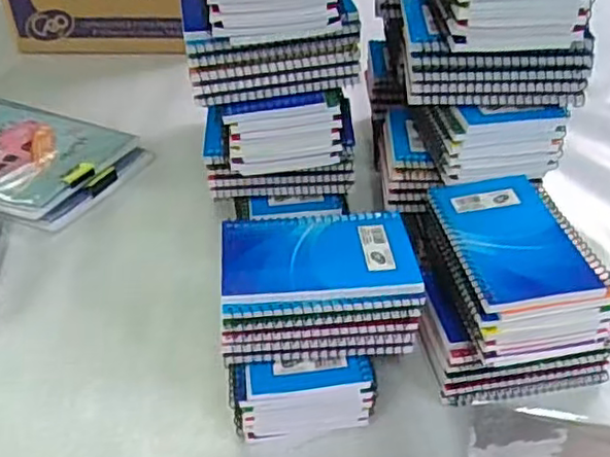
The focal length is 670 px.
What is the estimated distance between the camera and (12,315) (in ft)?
1.902

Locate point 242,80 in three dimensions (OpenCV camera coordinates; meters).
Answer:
(-0.047, -0.113, 0.513)

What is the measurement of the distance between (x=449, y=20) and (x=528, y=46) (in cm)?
6.0

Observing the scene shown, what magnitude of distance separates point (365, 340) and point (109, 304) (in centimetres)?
25.6

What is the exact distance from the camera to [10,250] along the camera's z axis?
64.3 centimetres

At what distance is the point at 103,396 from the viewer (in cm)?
51.3

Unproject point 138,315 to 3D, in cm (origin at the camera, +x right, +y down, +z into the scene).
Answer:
(-14.2, 7.5, 58.1)

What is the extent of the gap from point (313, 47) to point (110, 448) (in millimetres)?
323

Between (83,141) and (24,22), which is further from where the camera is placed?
(24,22)

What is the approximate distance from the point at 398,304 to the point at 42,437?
27.2 centimetres

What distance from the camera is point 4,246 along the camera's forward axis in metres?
0.646

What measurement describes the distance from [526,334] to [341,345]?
4.83 inches

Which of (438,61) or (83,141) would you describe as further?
(83,141)

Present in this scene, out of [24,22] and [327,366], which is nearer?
[327,366]

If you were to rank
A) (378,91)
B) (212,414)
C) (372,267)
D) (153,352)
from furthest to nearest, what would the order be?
(378,91), (153,352), (212,414), (372,267)

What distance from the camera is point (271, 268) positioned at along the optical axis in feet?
1.453

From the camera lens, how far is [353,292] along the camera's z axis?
43.1cm

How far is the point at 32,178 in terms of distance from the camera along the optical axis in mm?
708

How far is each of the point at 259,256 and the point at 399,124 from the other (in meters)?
0.214

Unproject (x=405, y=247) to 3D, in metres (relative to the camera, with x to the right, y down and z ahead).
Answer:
(0.069, 0.013, 0.459)

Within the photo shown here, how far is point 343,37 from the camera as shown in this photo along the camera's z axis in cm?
50.3

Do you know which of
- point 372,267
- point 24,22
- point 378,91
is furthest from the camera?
point 24,22

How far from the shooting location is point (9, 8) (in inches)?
38.24
